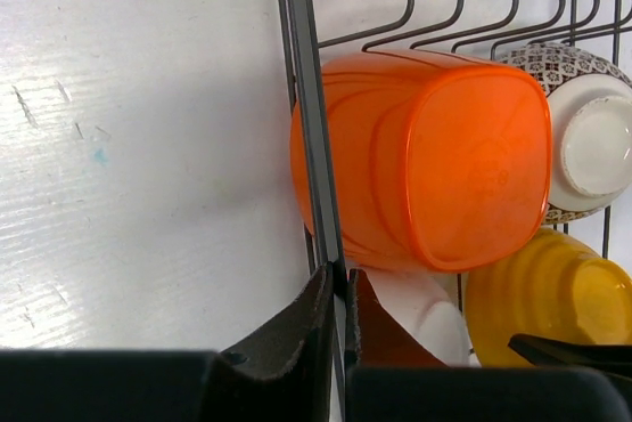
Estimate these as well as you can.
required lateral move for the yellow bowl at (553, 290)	Right.
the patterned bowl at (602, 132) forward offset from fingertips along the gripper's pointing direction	0.106 m.
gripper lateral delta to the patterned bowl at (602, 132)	Right: 0.132 m.
